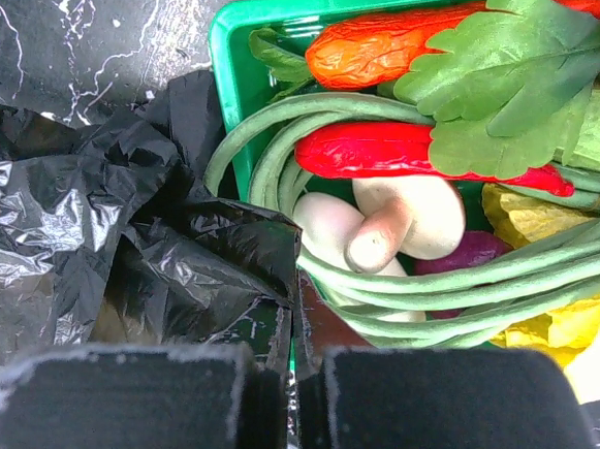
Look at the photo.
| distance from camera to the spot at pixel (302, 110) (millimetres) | 216 |
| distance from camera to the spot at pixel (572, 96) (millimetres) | 186 |
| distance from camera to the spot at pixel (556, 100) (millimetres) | 187 |
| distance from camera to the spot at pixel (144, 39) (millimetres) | 271 |
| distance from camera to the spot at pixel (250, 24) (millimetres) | 201 |
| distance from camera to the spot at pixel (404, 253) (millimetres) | 284 |
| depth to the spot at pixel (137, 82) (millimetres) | 285 |
